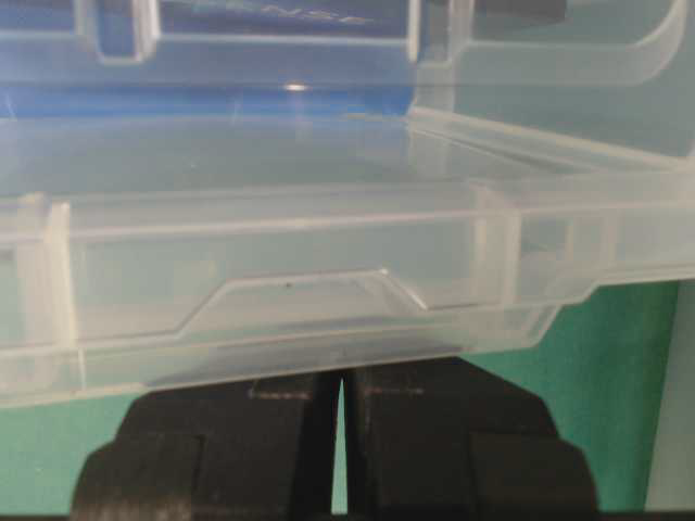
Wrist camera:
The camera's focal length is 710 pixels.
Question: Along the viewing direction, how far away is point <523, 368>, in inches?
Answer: 12.4 in

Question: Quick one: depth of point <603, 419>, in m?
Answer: 0.330 m

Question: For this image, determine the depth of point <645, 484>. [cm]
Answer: 34.4 cm

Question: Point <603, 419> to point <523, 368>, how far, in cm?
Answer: 5.1 cm

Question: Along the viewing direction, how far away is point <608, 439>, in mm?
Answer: 333 mm

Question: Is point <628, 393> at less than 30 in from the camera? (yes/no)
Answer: yes

